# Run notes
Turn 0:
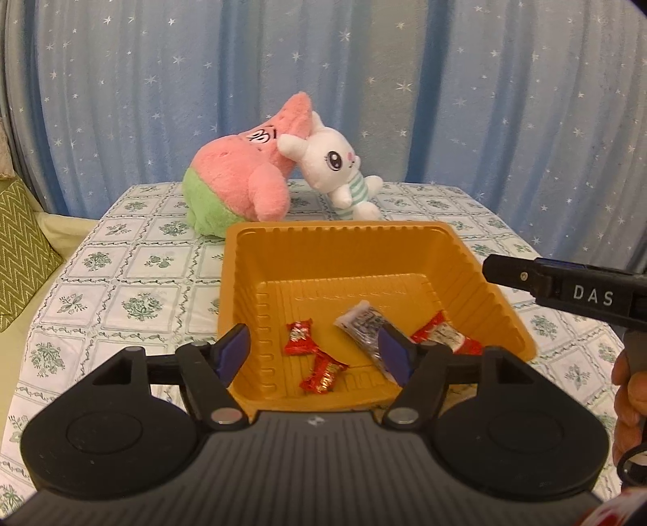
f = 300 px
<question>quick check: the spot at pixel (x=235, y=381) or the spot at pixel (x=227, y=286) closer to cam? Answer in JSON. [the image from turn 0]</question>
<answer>{"answer": "spot at pixel (x=235, y=381)"}</answer>
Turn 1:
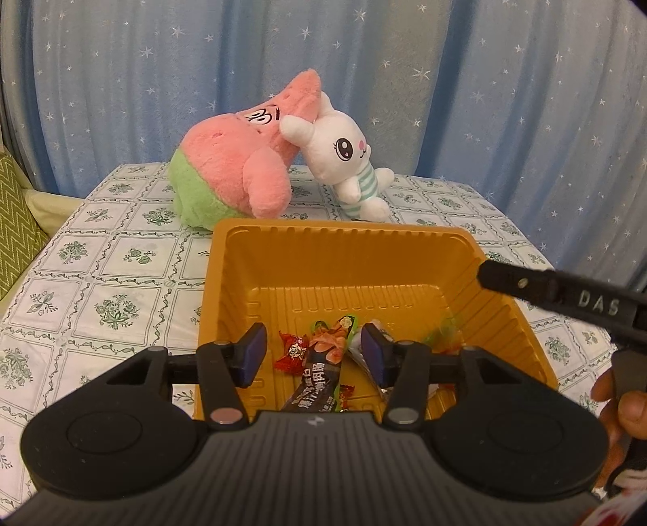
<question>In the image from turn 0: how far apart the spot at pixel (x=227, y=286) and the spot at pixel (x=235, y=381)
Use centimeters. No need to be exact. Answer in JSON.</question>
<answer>{"answer_cm": 9}</answer>
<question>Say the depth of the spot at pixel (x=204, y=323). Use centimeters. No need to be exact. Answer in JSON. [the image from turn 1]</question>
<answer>{"answer_cm": 18}</answer>
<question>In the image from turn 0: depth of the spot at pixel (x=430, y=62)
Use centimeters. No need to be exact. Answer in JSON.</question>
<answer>{"answer_cm": 59}</answer>
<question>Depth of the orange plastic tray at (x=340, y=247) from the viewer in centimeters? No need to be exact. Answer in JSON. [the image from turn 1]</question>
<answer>{"answer_cm": 29}</answer>
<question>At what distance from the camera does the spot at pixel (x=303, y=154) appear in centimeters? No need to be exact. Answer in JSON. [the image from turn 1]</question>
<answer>{"answer_cm": 37}</answer>
